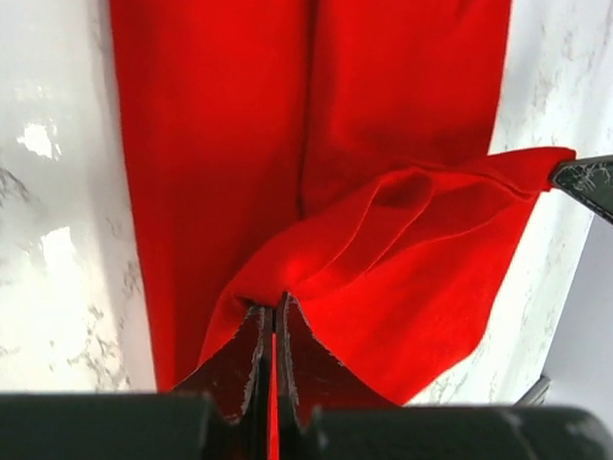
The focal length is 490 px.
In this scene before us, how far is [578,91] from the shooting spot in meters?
0.45

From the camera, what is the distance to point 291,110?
198 millimetres

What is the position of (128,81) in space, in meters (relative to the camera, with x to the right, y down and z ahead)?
(-0.057, -0.047, 0.152)

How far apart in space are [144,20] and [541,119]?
1.167 feet

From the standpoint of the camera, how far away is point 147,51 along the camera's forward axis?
0.15 metres

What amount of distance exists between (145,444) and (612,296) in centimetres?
80.5

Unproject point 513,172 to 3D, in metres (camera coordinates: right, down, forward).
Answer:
(0.107, -0.030, 0.259)

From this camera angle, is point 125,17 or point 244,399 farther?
point 125,17

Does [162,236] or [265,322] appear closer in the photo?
[265,322]

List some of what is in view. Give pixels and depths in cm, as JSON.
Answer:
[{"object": "worktop", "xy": [37, 139], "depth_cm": 14.1}]

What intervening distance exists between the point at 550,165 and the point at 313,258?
0.17 m

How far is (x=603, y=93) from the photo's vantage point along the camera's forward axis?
0.50 metres

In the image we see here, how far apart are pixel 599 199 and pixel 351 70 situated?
0.16 m

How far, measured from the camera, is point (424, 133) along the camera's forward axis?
0.818 ft

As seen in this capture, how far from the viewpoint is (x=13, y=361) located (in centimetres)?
15.7

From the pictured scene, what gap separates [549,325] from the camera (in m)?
0.68

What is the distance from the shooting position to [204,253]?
0.612 ft

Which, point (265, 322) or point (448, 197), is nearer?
point (265, 322)
